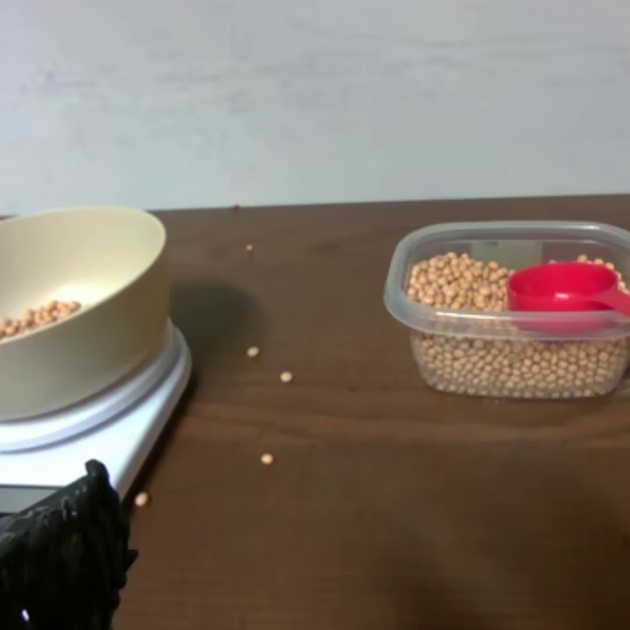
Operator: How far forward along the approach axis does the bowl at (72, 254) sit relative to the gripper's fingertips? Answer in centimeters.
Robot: Something like 30.5 centimeters.
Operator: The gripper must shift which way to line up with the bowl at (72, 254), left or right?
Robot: Going by the photo, left.
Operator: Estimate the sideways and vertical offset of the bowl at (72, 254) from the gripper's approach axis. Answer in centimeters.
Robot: It's 22.4 centimeters to the left and 5.7 centimeters down.
